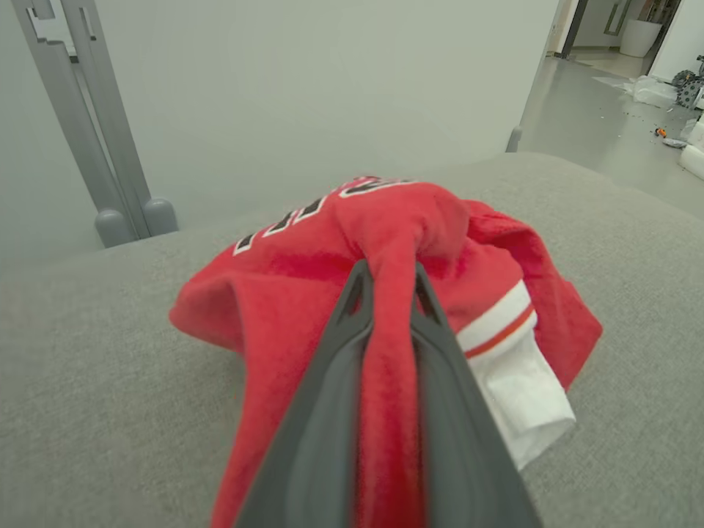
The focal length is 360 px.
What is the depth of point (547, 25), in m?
0.855
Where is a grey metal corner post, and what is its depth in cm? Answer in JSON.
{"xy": [59, 23], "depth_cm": 38.5}
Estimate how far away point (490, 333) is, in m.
0.125
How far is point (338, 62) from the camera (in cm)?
60.3
